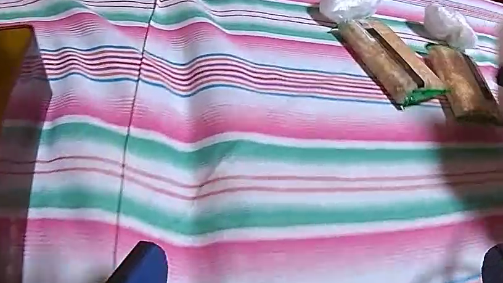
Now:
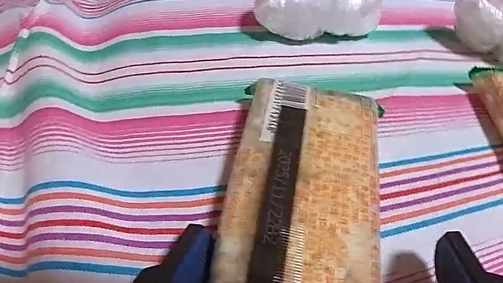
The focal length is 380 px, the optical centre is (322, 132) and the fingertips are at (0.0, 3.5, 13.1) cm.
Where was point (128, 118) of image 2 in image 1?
[247, 34]
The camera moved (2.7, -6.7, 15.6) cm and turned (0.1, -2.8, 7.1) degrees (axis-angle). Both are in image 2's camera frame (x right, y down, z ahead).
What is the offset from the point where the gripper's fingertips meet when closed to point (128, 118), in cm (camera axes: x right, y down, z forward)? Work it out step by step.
Same point in image 1: (247, 34)
Lens distortion: too large to triangulate
Estimated depth ≈ 14.9 cm
Right of the camera ≈ -8.4 cm
Down from the camera ≈ -0.6 cm
From the fingertips = (right, down, depth) − fingertips = (-8.4, -0.6, 14.9) − (0.0, 3.5, 13.1) = (-8.4, -4.1, 1.8) cm
Would the fingertips close on that exact spot? no
